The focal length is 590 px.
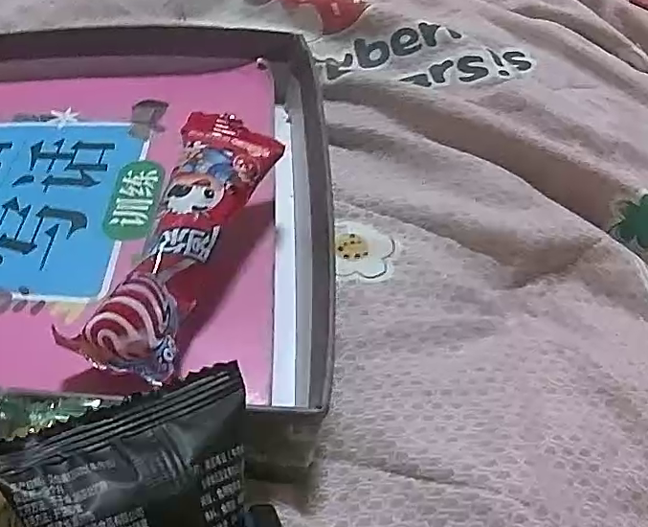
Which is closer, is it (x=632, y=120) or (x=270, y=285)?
(x=270, y=285)

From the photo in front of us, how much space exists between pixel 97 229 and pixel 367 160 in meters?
0.126

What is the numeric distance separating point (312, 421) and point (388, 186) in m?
0.140

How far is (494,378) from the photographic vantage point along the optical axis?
7.16 inches

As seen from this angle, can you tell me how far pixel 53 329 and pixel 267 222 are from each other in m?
0.088

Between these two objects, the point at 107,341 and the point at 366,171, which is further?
the point at 366,171

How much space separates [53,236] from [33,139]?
0.074 meters

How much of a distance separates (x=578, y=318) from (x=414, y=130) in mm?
118

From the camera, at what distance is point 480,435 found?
0.161 meters

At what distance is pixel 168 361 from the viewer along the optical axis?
0.155 m

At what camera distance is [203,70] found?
298 mm

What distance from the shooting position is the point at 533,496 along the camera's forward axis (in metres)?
0.145

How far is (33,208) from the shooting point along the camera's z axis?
214 mm

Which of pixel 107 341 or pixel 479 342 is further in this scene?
pixel 479 342

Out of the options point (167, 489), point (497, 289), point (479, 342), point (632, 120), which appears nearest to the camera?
point (167, 489)

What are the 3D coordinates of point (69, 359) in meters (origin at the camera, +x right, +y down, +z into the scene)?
(-0.078, 0.029, 0.166)

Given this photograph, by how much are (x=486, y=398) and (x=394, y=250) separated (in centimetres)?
7.1

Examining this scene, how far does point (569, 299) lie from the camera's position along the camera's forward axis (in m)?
0.223

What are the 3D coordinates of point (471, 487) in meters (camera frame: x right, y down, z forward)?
(0.042, 0.056, 0.145)

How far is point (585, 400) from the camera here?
177 mm

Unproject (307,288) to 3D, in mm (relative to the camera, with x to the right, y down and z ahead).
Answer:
(-5, 8, 190)

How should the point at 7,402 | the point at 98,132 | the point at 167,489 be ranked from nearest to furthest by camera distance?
1. the point at 167,489
2. the point at 7,402
3. the point at 98,132

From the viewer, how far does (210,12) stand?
366 mm
